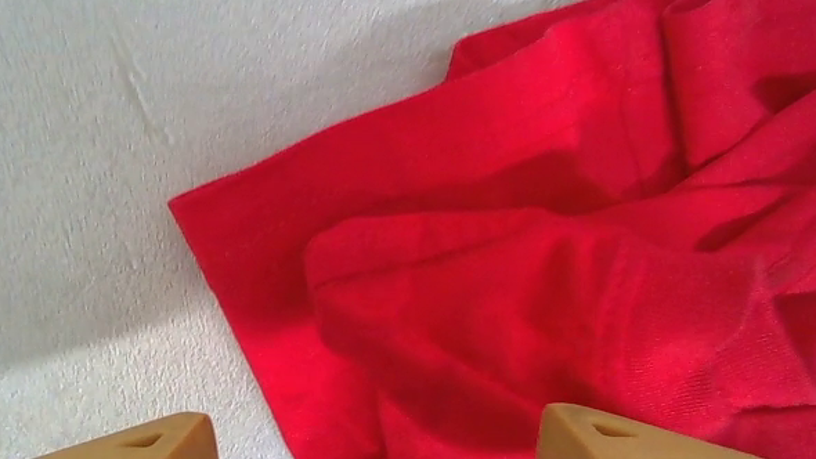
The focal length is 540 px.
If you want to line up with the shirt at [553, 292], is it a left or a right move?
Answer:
Easy: right.
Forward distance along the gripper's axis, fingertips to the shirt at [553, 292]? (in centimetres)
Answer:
2.2 cm more.
